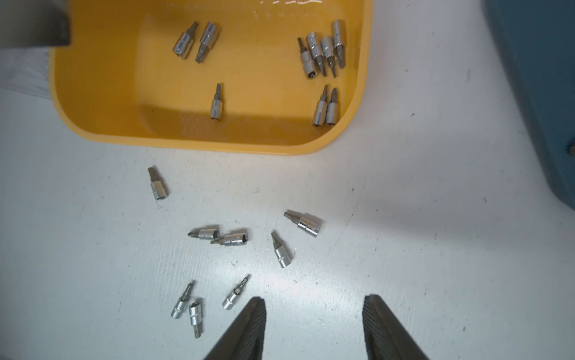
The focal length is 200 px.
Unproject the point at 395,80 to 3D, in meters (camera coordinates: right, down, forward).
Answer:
(0.095, -0.092, 0.191)

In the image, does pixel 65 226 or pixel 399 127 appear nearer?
pixel 399 127

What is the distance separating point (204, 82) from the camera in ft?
0.689

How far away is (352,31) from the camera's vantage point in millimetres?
189

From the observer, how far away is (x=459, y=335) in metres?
0.179

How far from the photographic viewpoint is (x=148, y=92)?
0.709ft

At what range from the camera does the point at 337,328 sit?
19.2 cm

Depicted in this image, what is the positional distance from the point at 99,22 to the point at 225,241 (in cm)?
22.8

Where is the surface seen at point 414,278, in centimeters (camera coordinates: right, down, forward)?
(11.0, 8.0, 18.5)

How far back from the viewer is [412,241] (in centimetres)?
18.7

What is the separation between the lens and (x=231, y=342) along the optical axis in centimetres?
6.3

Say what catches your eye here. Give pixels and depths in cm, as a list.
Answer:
- bench (436, 249): 18.4 cm
- white desktop (404, 249): 18.7 cm

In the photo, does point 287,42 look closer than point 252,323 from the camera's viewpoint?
No

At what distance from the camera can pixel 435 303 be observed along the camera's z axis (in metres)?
0.183

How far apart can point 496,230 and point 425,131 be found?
4.05 inches

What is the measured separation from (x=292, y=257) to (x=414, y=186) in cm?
13.2

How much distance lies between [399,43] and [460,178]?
0.428 ft

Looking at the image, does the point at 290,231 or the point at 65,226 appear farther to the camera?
the point at 65,226
